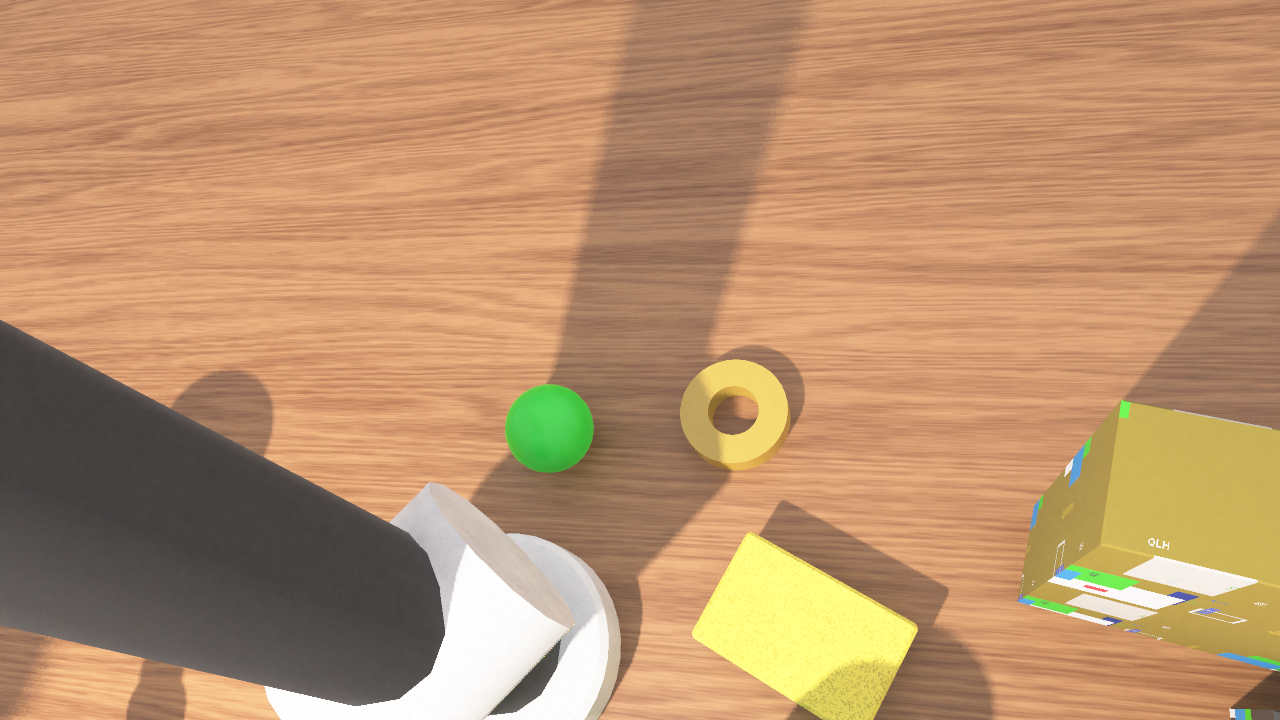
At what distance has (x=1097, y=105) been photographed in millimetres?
582

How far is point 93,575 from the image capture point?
24.8cm

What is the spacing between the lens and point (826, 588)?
482 millimetres

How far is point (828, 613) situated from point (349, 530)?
0.265m

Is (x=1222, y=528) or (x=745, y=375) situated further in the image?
(x=745, y=375)

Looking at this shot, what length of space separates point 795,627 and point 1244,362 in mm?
301

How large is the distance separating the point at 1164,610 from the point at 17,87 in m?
1.043

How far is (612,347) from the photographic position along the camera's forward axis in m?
0.606

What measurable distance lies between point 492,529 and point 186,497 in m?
0.209

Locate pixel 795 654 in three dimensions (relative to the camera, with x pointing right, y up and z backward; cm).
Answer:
(8.4, -15.9, -47.4)

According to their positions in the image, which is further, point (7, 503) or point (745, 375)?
point (745, 375)

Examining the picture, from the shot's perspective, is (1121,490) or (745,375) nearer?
(1121,490)

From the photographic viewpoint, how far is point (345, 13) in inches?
31.06

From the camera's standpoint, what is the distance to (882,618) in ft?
1.541

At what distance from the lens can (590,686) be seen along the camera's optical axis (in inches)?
19.49

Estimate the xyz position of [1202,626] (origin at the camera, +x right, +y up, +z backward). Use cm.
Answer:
(25.3, -12.0, -39.5)

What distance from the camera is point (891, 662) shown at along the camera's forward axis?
1.513ft
